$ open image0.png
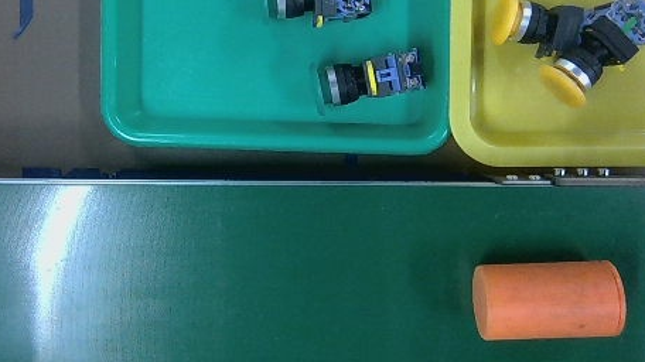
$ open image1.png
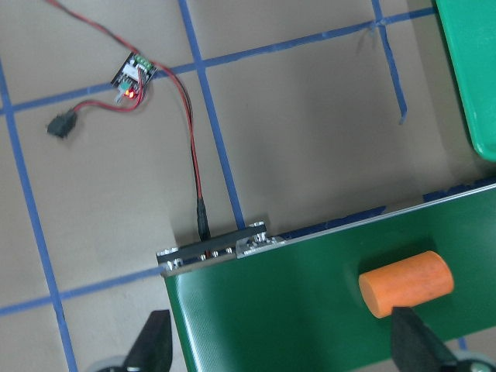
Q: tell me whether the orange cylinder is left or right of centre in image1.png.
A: right
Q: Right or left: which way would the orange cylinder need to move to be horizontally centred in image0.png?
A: left
